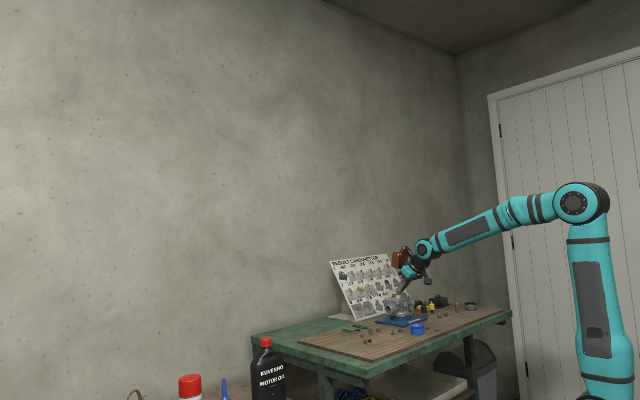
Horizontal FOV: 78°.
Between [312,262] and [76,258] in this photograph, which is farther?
[312,262]

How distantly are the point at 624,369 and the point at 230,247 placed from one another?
4.375ft

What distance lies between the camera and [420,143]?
259.9 cm

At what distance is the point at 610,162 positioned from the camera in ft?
7.16

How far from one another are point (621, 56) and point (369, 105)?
1.36 meters

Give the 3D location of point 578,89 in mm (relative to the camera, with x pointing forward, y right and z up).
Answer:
(2298, 1492, 638)

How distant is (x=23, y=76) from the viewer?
1246mm

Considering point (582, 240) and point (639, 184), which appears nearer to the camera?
point (582, 240)

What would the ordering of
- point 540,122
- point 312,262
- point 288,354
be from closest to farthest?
point 288,354
point 312,262
point 540,122

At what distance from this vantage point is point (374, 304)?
1876 mm

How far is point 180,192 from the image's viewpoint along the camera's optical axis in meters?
1.53

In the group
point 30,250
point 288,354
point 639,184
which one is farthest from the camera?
point 639,184

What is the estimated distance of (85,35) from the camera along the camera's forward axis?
137.4 cm

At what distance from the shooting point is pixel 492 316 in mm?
1677

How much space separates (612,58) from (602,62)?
47 mm

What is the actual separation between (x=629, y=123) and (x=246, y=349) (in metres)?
2.25

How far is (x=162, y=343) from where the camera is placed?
142.7cm

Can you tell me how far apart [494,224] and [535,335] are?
1.59 meters

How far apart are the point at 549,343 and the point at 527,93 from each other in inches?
60.97

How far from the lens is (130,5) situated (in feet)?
4.87

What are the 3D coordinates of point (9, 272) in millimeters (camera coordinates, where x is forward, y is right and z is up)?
(1172, -914, -213)

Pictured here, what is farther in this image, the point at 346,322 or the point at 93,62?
the point at 346,322

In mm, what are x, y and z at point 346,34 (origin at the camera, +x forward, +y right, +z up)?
(2247, 150, 934)
